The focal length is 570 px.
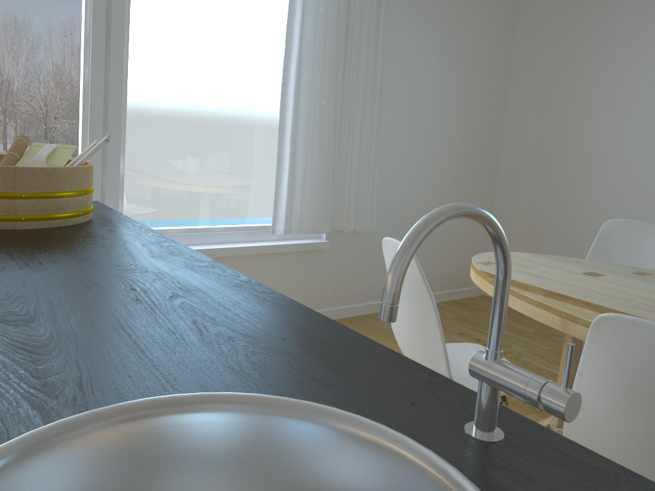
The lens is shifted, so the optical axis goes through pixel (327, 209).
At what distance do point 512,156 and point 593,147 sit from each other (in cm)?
66

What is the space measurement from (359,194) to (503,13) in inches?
76.6

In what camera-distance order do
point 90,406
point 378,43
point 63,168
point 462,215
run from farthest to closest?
1. point 378,43
2. point 63,168
3. point 90,406
4. point 462,215

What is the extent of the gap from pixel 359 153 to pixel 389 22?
890 mm

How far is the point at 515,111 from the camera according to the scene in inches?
175

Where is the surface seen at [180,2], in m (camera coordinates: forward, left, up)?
(2.93, 0.76, 1.08)

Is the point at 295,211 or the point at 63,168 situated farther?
the point at 295,211

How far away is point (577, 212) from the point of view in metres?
4.05

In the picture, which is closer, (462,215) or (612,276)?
(462,215)

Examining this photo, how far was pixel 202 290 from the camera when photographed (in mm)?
894

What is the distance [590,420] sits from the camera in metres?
1.28

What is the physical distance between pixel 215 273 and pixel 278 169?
2.31 meters

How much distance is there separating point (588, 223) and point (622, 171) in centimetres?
43

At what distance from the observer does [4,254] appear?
101 centimetres

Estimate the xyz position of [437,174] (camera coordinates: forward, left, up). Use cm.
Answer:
(416, -81, 26)

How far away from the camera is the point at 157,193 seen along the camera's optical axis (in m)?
3.01

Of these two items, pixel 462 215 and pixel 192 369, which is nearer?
pixel 462 215

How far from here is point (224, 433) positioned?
21.1 inches

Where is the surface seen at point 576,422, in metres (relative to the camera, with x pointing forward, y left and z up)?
(1.33, -0.58, -0.50)

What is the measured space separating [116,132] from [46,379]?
2.44 meters

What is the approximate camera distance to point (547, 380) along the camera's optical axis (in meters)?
0.47

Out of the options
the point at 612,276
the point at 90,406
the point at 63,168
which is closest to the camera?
the point at 90,406

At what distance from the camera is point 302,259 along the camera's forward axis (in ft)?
11.6
